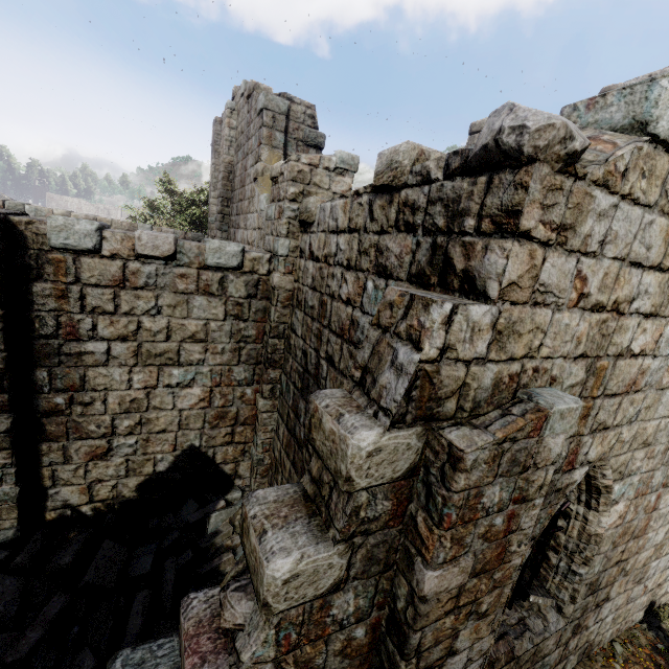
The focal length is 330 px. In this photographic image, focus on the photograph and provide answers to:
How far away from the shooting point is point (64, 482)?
619 cm

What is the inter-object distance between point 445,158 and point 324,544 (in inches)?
131

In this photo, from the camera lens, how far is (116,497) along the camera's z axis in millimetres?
6684

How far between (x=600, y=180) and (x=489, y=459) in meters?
2.30

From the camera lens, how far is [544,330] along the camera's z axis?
2842 millimetres

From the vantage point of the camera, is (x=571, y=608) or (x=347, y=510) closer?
(x=347, y=510)

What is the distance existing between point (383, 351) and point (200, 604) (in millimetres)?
2667

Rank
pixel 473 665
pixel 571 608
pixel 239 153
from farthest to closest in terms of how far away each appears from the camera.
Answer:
pixel 239 153 > pixel 571 608 > pixel 473 665

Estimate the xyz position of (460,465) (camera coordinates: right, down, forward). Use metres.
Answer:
(0.88, 0.91, 2.33)

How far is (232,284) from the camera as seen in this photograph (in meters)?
6.47

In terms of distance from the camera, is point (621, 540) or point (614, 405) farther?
point (621, 540)

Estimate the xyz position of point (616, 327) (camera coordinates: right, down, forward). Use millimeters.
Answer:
(2849, -69, 3383)

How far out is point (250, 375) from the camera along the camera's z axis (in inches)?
283

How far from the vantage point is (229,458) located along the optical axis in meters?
7.54

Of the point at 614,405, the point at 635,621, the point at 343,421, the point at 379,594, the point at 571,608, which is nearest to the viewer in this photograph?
the point at 343,421

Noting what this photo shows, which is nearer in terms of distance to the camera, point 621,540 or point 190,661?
point 190,661

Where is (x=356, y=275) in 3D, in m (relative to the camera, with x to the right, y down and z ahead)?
(0.29, -0.77, 4.34)

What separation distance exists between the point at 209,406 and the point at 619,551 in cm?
779

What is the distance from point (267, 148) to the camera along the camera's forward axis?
9.53 meters

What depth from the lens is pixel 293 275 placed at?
6586 mm

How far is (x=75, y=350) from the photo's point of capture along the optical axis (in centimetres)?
568

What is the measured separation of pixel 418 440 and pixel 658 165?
3103 mm

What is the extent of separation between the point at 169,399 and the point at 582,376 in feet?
21.8
